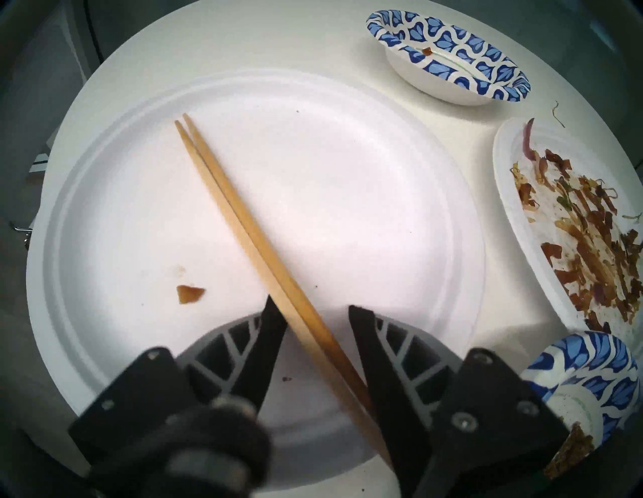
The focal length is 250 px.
the spot at pixel x=342, y=32 further from lens than the spot at pixel x=315, y=175
Options: No | Yes
Answer:
Yes
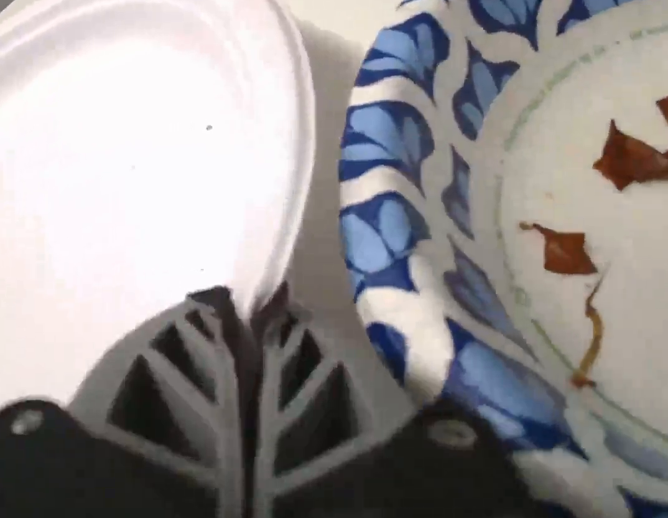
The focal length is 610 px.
the spot at pixel x=88, y=166 further from lens than the spot at pixel x=84, y=333
Options: Yes | No
Answer:
Yes
